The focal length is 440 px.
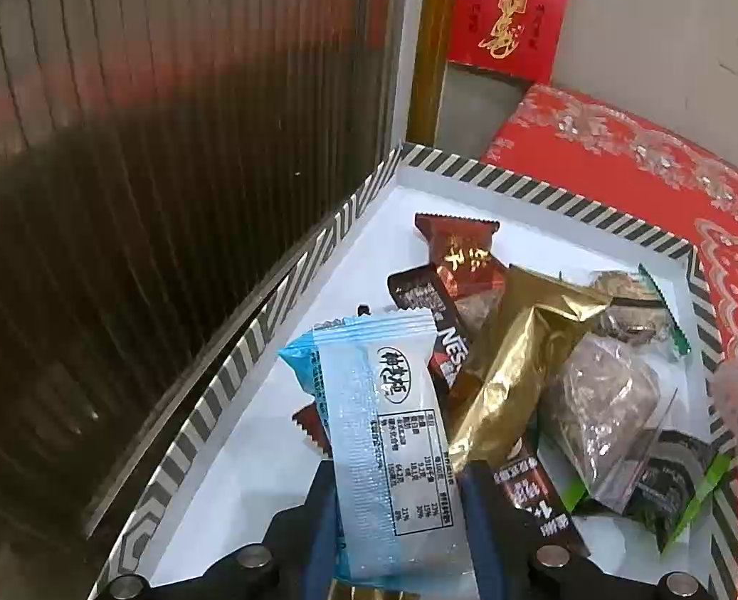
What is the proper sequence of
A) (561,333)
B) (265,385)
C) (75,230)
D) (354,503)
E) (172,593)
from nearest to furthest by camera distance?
1. (172,593)
2. (354,503)
3. (561,333)
4. (265,385)
5. (75,230)

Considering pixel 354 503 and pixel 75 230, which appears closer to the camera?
pixel 354 503

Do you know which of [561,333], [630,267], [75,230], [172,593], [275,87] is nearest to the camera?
[172,593]

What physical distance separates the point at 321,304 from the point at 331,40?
15.15 inches

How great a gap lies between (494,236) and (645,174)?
0.279 m

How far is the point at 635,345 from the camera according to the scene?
20.9 cm

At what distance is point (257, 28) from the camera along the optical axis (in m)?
0.339

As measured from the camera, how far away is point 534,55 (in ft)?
1.930

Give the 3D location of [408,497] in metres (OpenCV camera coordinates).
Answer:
(0.009, 0.049, 0.102)

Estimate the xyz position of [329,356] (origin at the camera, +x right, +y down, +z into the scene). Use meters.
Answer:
(-0.011, 0.016, 0.121)

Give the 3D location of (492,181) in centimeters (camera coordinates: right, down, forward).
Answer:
(8.2, -8.2, 28.5)

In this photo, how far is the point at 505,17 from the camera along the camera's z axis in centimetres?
57.6

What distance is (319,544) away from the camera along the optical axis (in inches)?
3.21

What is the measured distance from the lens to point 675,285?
0.260 m

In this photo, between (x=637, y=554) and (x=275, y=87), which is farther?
(x=275, y=87)

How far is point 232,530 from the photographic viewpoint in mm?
147

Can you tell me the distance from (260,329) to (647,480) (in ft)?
0.556

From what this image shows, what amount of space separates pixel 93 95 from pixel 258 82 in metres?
0.186

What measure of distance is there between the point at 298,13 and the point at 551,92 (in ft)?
1.294

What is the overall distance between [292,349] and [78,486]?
0.321 meters

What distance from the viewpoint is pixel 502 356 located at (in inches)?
5.70

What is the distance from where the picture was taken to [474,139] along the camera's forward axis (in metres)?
0.760

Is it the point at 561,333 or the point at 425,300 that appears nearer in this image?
the point at 561,333
